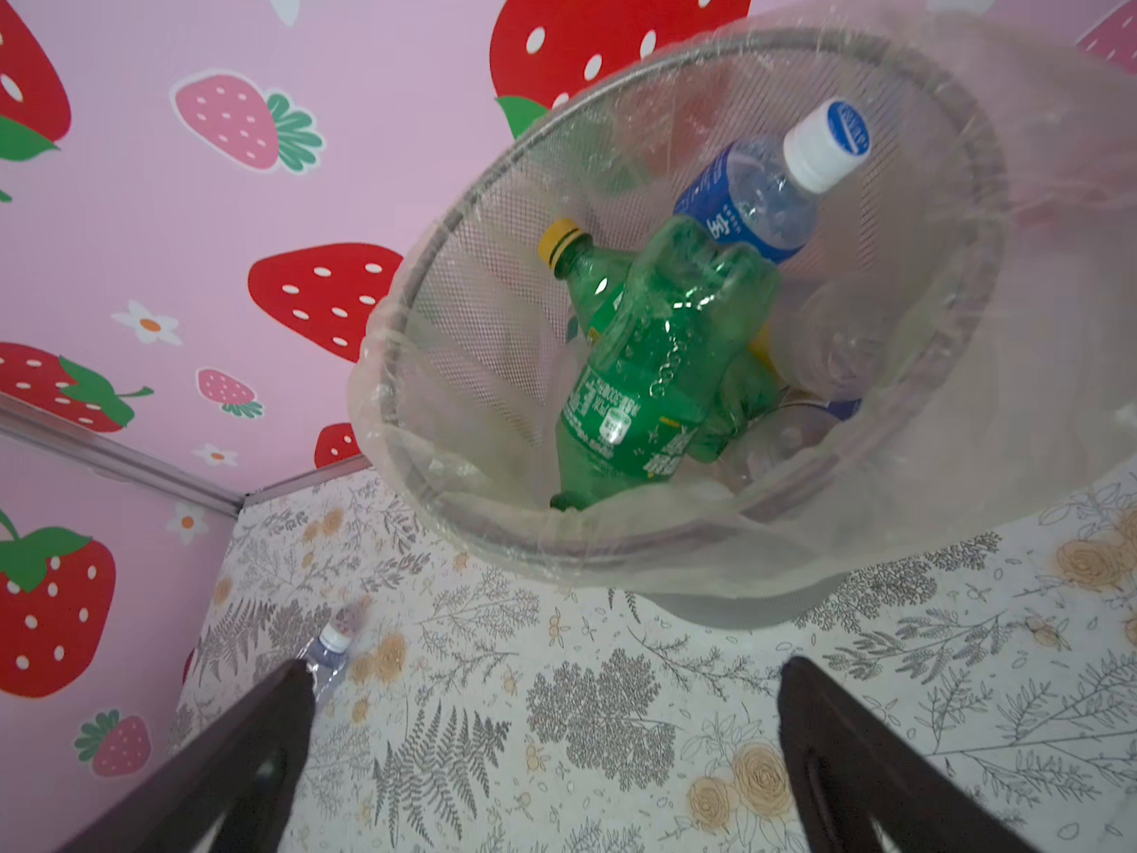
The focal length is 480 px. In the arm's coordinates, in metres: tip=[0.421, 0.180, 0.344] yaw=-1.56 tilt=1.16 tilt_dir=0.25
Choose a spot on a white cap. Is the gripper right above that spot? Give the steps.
White cap: pixel (817, 153)
Spot straight below the gripper: (763, 759)
Error right in the picture ≈ 0.107 m
Error up in the picture ≈ 0.192 m
Picture right, in the arm's axes = (cos(yaw), sin(yaw)) = (cos(-1.56), sin(-1.56)) = (0.011, -1.000)
Picture up, in the arm's axes = (-sin(yaw), cos(yaw)) = (1.000, 0.011)
Move = error right × picture right + error up × picture up = 0.107 × (0.011, -1.000) + 0.192 × (1.000, 0.011) = (0.193, -0.105) m
New position = tip + move = (0.421, 0.180) + (0.193, -0.105) = (0.614, 0.075) m
Length of the move = √(0.193² + (-0.105)²) = 0.220 m
Lined up (within 0.02 m)? 0.220 ≥ 0.02, so no
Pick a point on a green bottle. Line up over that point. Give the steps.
Green bottle: pixel (654, 370)
Spot straight below the gripper: (763, 759)
Error right in the picture ≈ 0.020 m, ignoring height (the point only appears left of the landing spot because of the viewpoint)
Error up in the picture ≈ 0.118 m
Picture right, in the arm's axes = (cos(yaw), sin(yaw)) = (cos(-1.56), sin(-1.56)) = (0.011, -1.000)
Picture up, in the arm's axes = (-sin(yaw), cos(yaw)) = (1.000, 0.011)
Move = error right × picture right + error up × picture up = 0.020 × (0.011, -1.000) + 0.118 × (1.000, 0.011) = (0.118, -0.019) m
New position = tip + move = (0.421, 0.180) + (0.118, -0.019) = (0.539, 0.161) m
Length of the move = √(0.118² + (-0.019)²) = 0.120 m
Already lined up (within 0.02 m)? 0.120 ≥ 0.02, so no
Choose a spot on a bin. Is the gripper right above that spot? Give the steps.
Bin: pixel (462, 317)
Spot straight below the gripper: (763, 759)
Error right in the picture ≈ -0.096 m
Error up in the picture ≈ 0.216 m
Picture right, in the arm's axes = (cos(yaw), sin(yaw)) = (cos(-1.56), sin(-1.56)) = (0.011, -1.000)
Picture up, in the arm's axes = (-sin(yaw), cos(yaw)) = (1.000, 0.011)
Move = error right × picture right + error up × picture up = -0.096 × (0.011, -1.000) + 0.216 × (1.000, 0.011) = (0.215, 0.098) m
New position = tip + move = (0.421, 0.180) + (0.215, 0.098) = (0.636, 0.278) m
Length of the move = √(0.215² + 0.098²) = 0.236 m
Lined up (within 0.02 m)? 0.236 ≥ 0.02, so no
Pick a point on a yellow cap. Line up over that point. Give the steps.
Yellow cap: pixel (563, 240)
Spot straight below the gripper: (763, 759)
Error right in the picture ≈ -0.020 m
Error up in the picture ≈ 0.238 m
Picture right, in the arm's axes = (cos(yaw), sin(yaw)) = (cos(-1.56), sin(-1.56)) = (0.011, -1.000)
Picture up, in the arm's axes = (-sin(yaw), cos(yaw)) = (1.000, 0.011)
Move = error right × picture right + error up × picture up = -0.020 × (0.011, -1.000) + 0.238 × (1.000, 0.011) = (0.238, 0.023) m
New position = tip + move = (0.421, 0.180) + (0.238, 0.023) = (0.659, 0.203) m
Length of the move = √(0.238² + 0.023²) = 0.239 m
Already lined up (within 0.02 m)? 0.239 ≥ 0.02, so no
